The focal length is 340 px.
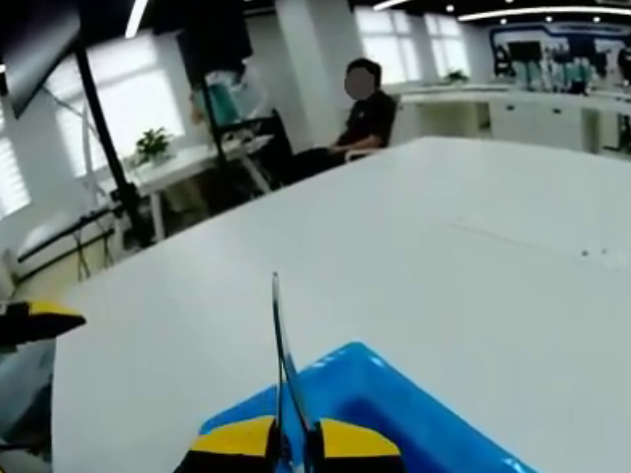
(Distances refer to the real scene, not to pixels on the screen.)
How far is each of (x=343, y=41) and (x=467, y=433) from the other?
14.380 feet

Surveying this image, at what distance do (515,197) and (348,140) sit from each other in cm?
165.6

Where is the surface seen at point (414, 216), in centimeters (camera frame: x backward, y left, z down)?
(-52.9, -15.9, -3.3)

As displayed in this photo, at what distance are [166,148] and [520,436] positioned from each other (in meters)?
3.195

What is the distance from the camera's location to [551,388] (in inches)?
7.62

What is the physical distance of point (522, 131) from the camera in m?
2.139

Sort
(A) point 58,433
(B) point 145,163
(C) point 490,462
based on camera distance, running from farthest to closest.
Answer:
(B) point 145,163
(A) point 58,433
(C) point 490,462

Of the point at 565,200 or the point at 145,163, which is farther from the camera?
the point at 145,163

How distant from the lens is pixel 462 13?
4.953 metres

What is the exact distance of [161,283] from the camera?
49.8cm

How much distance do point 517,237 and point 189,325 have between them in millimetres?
439

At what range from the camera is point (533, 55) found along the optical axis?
3.810 m

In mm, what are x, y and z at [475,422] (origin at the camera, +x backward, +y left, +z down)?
(-192, -115, 127)

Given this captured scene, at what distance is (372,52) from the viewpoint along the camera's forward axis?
469.2cm

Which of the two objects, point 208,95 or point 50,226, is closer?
point 50,226

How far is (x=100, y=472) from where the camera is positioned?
0.187 m

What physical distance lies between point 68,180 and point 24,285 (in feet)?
4.346

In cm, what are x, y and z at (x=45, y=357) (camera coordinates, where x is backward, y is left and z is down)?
(-61.2, 67.6, 29.9)

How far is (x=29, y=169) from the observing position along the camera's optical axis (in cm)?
276.3

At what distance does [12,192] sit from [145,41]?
7.844 ft

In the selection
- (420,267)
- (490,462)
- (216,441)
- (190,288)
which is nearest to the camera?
(216,441)

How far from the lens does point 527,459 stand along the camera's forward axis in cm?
15.2

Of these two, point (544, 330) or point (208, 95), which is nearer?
point (544, 330)
